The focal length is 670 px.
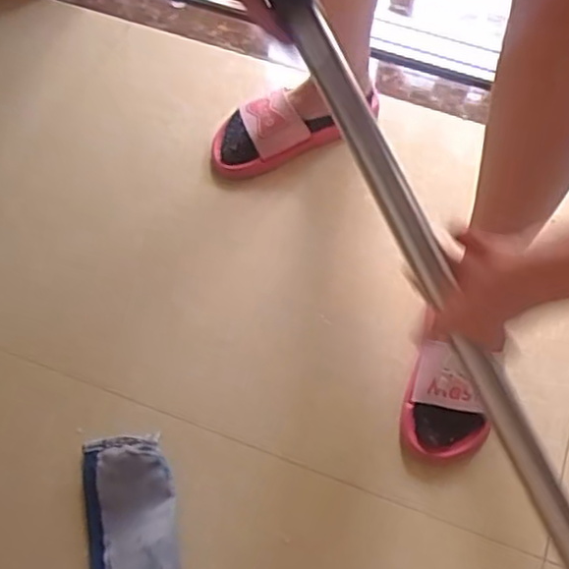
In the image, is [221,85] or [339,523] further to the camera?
[221,85]

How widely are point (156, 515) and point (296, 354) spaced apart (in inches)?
9.81

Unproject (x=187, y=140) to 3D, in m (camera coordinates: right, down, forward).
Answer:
(-0.146, -0.217, 1.026)

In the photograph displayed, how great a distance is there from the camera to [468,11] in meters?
1.98

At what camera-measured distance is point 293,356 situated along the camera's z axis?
2.695 ft

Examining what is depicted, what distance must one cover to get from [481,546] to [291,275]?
401mm

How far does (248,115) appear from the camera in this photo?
0.98 m

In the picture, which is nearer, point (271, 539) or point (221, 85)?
point (271, 539)

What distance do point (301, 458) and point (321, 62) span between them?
454mm

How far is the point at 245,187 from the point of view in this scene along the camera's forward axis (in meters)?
0.98

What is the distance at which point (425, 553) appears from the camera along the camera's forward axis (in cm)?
73.4

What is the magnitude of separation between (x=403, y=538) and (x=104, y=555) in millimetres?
330

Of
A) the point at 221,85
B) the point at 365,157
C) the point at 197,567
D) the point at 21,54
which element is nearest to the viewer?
the point at 365,157

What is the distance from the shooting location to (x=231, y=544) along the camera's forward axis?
72.8cm

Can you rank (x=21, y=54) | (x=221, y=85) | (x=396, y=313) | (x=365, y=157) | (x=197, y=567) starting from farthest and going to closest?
(x=21, y=54)
(x=221, y=85)
(x=396, y=313)
(x=197, y=567)
(x=365, y=157)

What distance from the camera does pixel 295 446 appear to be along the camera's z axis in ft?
2.51

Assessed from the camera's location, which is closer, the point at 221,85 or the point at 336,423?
the point at 336,423

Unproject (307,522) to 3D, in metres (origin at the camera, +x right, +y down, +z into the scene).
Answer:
(0.025, 0.266, 0.737)

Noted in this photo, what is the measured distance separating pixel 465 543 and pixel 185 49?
34.13 inches

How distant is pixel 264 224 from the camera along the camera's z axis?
0.94m

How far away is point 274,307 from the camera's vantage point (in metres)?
0.86

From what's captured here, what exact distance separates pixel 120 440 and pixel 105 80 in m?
0.67

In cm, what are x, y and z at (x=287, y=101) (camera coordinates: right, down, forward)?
(0.4, -25.5, 95.8)
